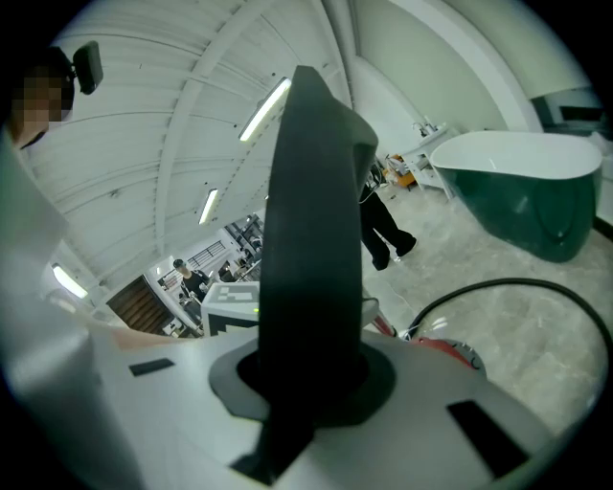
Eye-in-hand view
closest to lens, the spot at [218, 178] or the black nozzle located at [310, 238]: black nozzle located at [310, 238]
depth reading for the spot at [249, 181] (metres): 3.93
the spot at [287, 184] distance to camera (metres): 0.08
